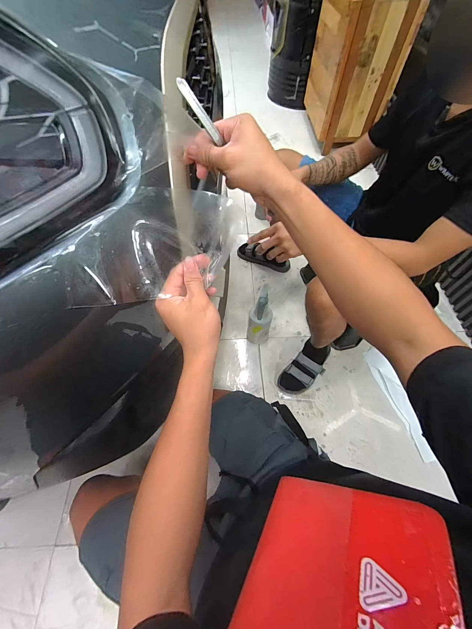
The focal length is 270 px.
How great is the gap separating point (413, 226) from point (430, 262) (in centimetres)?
10.5

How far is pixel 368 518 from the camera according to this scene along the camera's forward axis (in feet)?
0.40

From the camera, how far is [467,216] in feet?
1.68

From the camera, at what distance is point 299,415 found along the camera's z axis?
90.4 cm

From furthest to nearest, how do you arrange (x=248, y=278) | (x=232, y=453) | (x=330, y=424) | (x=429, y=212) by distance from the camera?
(x=248, y=278) → (x=330, y=424) → (x=232, y=453) → (x=429, y=212)

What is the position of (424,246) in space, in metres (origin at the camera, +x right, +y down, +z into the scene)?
(0.374, -0.135, 0.532)

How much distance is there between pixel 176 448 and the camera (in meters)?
0.31

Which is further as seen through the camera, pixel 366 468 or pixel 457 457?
pixel 366 468

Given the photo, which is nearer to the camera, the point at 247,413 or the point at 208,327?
the point at 208,327

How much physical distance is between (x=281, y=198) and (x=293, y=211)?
2.1 centimetres

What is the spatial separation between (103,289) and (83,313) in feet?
0.34

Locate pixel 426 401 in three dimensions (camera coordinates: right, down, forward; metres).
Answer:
(0.185, 0.084, 0.259)

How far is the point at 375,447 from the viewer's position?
83.7cm

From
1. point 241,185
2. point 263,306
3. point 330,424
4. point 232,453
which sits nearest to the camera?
point 241,185

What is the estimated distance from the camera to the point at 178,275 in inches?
13.82

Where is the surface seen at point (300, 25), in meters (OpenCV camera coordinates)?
(0.426, -1.901, 1.763)

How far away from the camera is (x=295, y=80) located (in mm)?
1983

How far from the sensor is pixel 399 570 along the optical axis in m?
0.10

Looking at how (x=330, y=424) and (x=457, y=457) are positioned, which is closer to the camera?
(x=457, y=457)

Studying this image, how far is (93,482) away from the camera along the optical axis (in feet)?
2.09

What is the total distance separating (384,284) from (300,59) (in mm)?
2376

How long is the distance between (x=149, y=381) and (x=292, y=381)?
517 millimetres

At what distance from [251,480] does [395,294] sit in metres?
0.42
